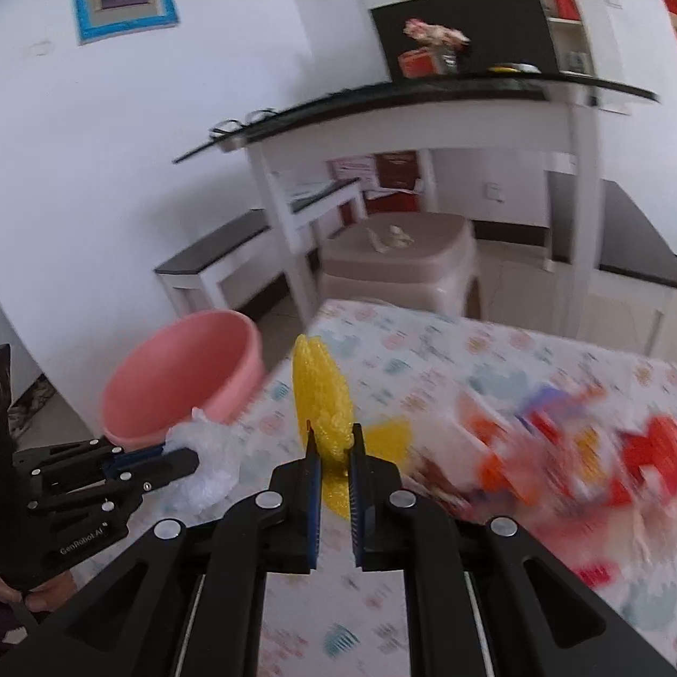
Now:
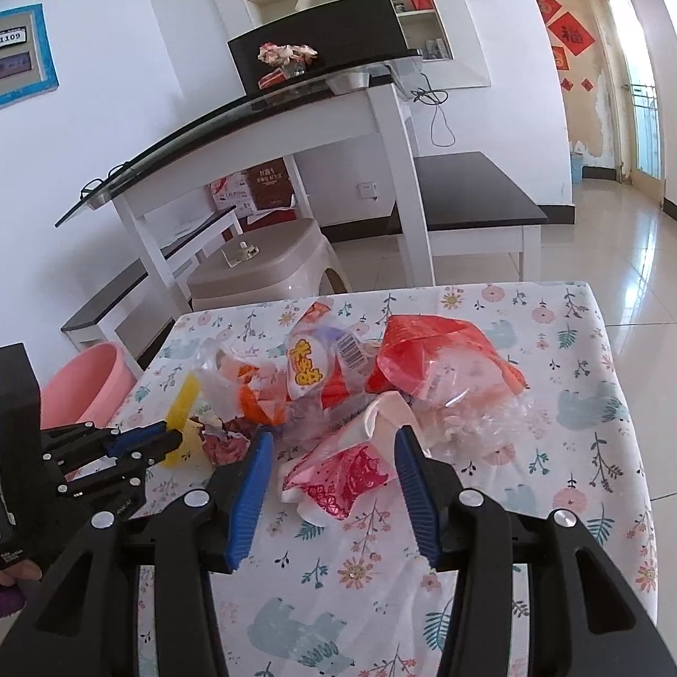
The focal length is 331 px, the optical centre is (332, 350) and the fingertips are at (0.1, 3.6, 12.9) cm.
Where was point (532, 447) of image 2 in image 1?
out of view
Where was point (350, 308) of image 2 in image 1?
[550, 355]
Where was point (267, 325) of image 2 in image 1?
[453, 346]
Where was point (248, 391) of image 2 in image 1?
[494, 457]
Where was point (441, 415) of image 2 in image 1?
[662, 519]
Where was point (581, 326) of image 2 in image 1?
out of view
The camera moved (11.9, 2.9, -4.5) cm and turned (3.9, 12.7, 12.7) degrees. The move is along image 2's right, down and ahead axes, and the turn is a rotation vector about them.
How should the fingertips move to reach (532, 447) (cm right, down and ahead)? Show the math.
Match in image 1: out of view, so can't triangulate
Depth by eye ~ 18.2 cm
Right of the camera ~ 13.2 cm
Down from the camera ~ 6.4 cm
Offset = (right, down, depth) - fingertips = (13.2, 6.4, 18.2) - (0.1, 3.6, 12.9) = (13.1, 2.8, 5.3) cm
Is that point where the fingertips would close? no
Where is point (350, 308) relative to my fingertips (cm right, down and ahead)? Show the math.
Match in image 1: (550, 355)
Lens distortion: too large to triangulate
Depth by eye ~ 34.7 cm
Right of the camera = (x - centre x) * depth / focal length = (350 - 332) * 34.7 / 331 = 1.9 cm
Down from the camera = (y - centre y) * depth / focal length = (308 - 350) * 34.7 / 331 = -4.4 cm
Offset = (right, down, depth) - fingertips = (1.9, -4.4, 34.7) - (0.1, 3.6, 12.9) = (1.8, -8.0, 21.8) cm
Is that point where the fingertips would close? no
